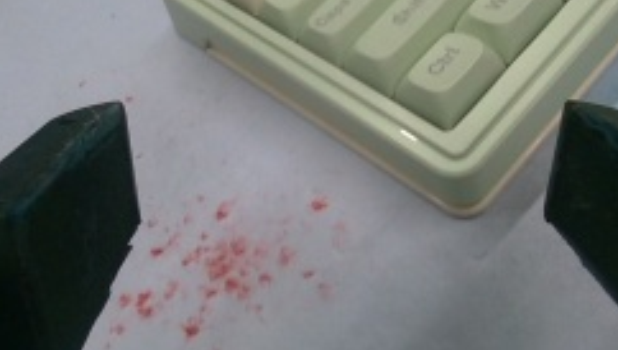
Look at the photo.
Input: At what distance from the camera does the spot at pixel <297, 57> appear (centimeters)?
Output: Estimated at 15.8 cm.
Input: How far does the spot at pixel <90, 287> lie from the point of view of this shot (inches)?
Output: I'd say 3.4 in.
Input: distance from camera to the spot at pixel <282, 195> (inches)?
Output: It's roughly 6.6 in from the lens.
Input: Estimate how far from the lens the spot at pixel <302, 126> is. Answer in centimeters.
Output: That's 17.9 cm.
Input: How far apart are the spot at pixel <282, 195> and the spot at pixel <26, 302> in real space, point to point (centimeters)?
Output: Approximately 10.2 cm.
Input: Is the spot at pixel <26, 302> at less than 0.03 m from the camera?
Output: No
